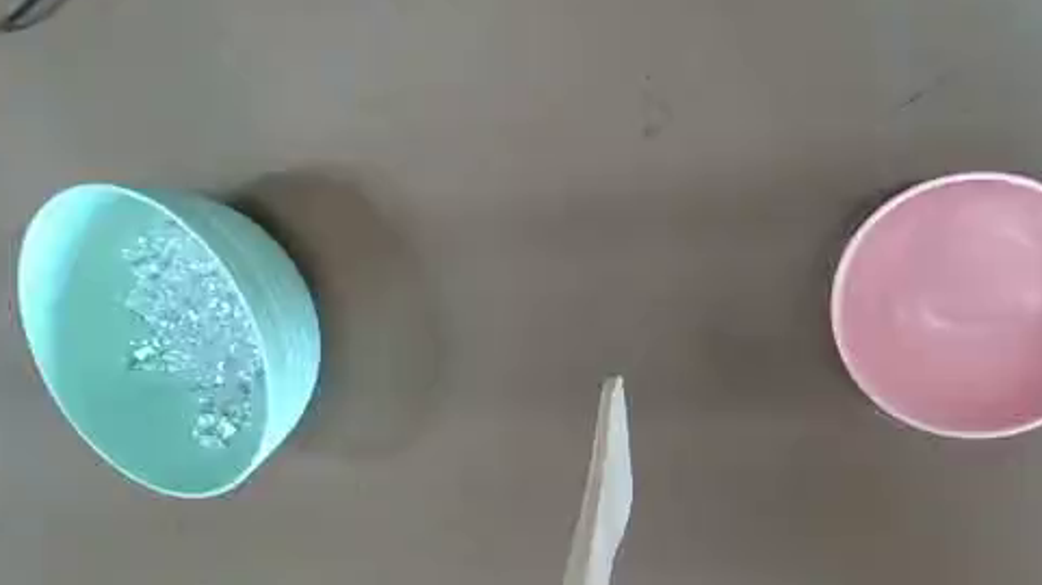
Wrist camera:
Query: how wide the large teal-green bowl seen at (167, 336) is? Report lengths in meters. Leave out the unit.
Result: 0.199
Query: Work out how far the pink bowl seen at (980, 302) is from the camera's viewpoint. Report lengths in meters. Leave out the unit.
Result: 0.406
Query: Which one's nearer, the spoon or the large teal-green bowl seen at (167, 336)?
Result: spoon
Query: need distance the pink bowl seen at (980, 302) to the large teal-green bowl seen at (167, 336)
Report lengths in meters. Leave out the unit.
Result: 0.512
